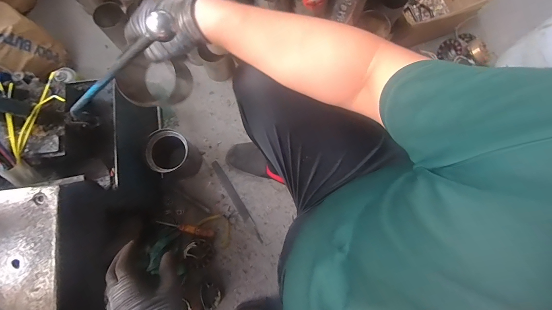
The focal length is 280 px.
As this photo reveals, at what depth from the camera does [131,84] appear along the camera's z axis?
0.47 meters

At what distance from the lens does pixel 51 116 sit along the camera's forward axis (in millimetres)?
566

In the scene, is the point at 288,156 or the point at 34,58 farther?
the point at 34,58

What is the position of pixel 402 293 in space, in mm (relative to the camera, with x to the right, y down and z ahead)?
(104, 114, 231)

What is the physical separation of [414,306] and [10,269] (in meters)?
0.57

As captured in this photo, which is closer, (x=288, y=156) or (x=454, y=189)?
(x=454, y=189)

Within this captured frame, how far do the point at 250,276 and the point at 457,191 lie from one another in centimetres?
76.8

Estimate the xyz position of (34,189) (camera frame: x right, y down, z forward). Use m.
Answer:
(-0.396, 0.057, 0.462)

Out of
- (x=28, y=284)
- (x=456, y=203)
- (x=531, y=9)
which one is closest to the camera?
(x=456, y=203)

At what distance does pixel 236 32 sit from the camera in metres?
0.36

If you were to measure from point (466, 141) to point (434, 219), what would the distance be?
0.06m

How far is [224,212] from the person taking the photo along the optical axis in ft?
2.90

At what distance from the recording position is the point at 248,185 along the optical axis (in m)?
0.90

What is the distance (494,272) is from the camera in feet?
0.58

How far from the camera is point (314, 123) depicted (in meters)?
0.44

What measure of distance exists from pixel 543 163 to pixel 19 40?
1126mm

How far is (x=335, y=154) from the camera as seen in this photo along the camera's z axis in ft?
1.53

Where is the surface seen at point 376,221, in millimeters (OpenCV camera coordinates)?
(101, 67, 285)

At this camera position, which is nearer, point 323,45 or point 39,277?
point 323,45

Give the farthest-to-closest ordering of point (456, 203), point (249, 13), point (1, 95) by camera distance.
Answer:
1. point (1, 95)
2. point (249, 13)
3. point (456, 203)

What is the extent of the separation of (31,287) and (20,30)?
74.7 centimetres

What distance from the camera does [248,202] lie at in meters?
0.89

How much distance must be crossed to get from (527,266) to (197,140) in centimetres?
87.6
